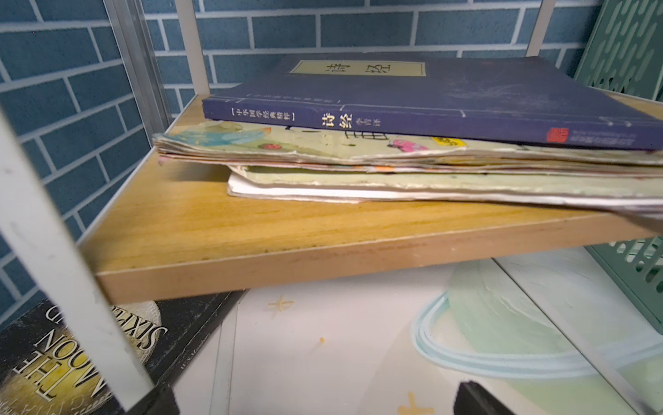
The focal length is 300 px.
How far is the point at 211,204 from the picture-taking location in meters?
0.100

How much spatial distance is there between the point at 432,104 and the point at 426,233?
0.233 ft

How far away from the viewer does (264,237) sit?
8.5cm

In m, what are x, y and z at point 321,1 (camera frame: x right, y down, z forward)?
(-0.014, -0.236, 0.373)

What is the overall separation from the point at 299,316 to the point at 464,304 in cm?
15.2

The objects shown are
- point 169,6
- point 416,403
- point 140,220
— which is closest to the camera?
point 140,220

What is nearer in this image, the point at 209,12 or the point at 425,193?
the point at 425,193

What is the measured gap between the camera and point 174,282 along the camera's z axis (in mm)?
76

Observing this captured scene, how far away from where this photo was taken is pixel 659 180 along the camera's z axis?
4.06 inches

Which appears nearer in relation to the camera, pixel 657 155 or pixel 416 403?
pixel 657 155

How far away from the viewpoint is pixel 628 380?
224mm

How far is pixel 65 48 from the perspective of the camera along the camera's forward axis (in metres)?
0.314

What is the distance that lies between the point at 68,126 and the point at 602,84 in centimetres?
61.0

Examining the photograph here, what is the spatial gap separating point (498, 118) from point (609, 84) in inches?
13.85

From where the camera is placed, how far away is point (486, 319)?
0.866 ft

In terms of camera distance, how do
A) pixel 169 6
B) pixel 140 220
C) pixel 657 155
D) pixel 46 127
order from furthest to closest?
pixel 169 6 > pixel 46 127 > pixel 657 155 > pixel 140 220

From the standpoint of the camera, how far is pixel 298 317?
0.261m

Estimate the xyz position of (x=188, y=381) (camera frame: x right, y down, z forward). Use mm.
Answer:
(-108, 122, 210)

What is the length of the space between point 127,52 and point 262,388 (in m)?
0.420

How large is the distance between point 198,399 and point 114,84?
38.2cm

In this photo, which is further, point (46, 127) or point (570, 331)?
point (46, 127)

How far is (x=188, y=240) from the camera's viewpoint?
0.083 m

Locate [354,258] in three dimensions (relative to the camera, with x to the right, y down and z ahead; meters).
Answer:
(0.006, 0.014, 0.086)
